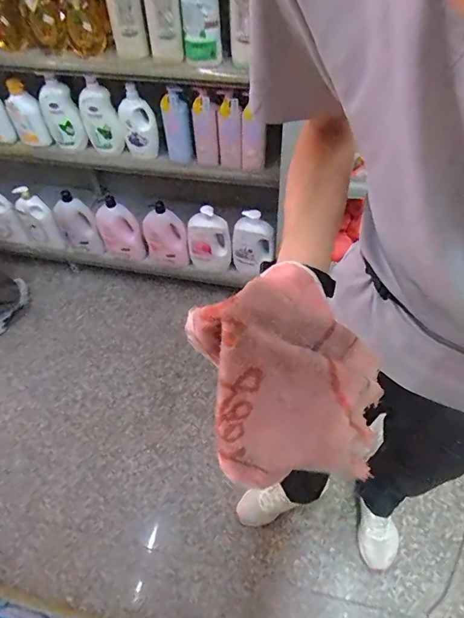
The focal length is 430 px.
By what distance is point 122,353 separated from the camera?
1.62 metres

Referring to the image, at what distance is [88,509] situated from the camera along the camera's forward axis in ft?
4.30

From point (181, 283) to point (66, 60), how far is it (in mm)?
862

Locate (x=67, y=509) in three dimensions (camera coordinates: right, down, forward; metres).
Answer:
(-0.505, 0.617, 1.310)

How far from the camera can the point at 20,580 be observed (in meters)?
1.19

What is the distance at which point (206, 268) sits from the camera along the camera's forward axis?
1.68 metres

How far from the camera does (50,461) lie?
1.40 meters

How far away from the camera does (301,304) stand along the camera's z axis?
423 millimetres

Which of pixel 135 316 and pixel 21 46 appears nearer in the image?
pixel 21 46

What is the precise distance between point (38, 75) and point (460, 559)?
1.83 meters

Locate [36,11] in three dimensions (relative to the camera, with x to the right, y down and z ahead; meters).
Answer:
(-0.502, -0.765, 1.092)

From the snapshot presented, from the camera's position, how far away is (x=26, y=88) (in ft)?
4.14

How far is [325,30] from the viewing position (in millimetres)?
298

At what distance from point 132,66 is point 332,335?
3.452 feet

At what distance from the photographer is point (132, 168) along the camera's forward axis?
1.41 metres

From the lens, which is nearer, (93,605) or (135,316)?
(93,605)

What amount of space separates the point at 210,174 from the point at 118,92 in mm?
368

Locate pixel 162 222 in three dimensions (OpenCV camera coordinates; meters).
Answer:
(-0.242, -0.303, 1.485)

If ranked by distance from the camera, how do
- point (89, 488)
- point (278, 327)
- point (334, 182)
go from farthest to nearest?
point (89, 488), point (334, 182), point (278, 327)

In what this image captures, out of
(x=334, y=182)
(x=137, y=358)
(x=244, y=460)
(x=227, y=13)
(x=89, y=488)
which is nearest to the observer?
(x=244, y=460)

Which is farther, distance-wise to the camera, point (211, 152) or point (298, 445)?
point (211, 152)

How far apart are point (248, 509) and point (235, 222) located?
0.93 m

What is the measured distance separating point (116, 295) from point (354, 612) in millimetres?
1361
